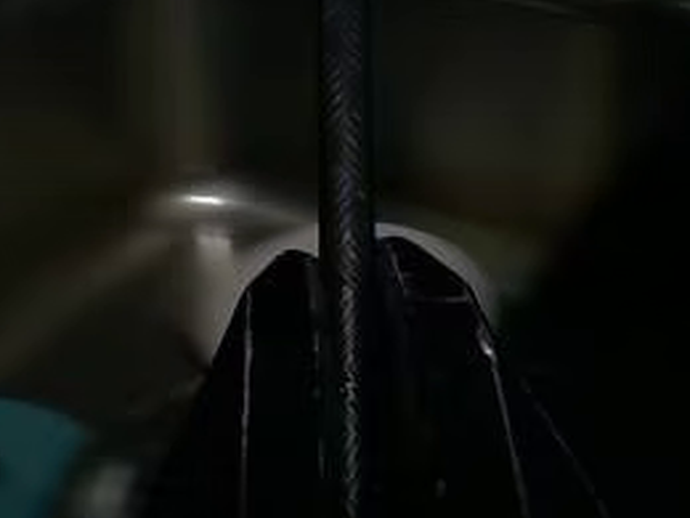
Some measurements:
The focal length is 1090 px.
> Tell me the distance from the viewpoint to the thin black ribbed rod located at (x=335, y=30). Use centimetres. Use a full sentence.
The depth of the thin black ribbed rod located at (x=335, y=30) is 9cm.
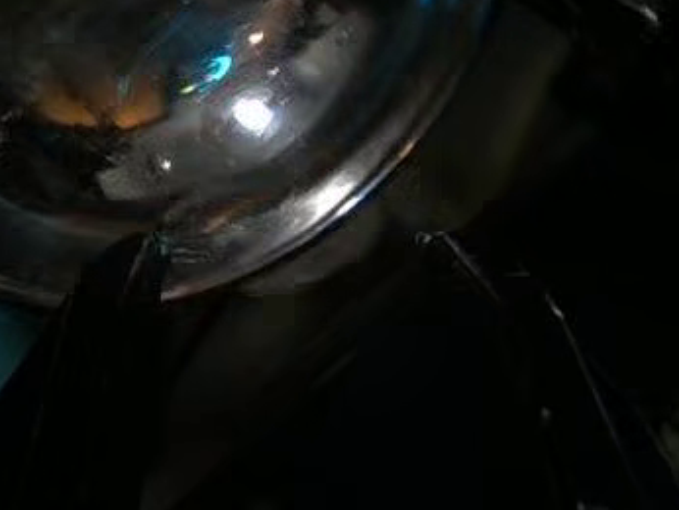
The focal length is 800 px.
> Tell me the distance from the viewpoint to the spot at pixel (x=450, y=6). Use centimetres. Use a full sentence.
The depth of the spot at pixel (x=450, y=6) is 21cm.
